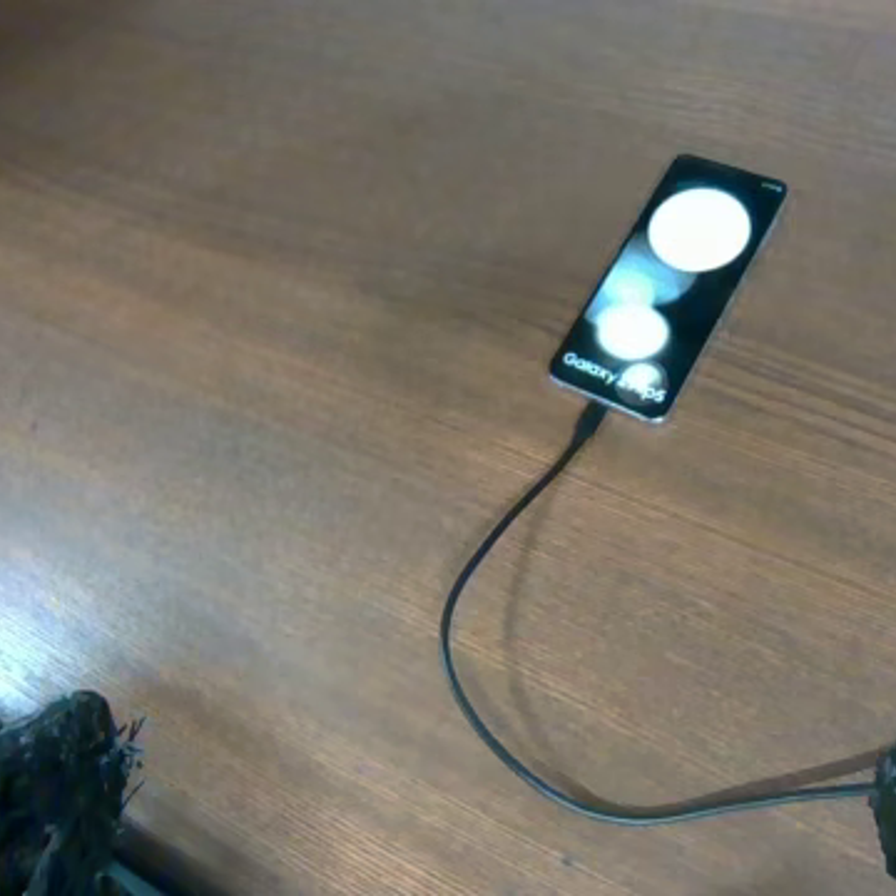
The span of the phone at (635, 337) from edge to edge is 7.1 cm.
